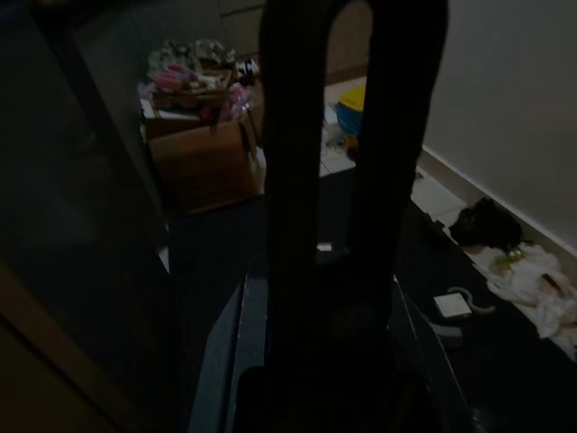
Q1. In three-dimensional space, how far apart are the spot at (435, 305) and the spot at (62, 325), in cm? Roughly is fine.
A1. 89 cm.

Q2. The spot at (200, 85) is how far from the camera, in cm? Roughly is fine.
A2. 153 cm.

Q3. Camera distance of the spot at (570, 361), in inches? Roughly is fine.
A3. 33 in.

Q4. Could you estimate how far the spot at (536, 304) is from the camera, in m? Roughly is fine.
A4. 0.95 m.

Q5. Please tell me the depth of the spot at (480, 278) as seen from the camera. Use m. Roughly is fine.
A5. 1.06 m.

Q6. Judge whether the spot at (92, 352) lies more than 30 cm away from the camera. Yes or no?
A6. Yes.

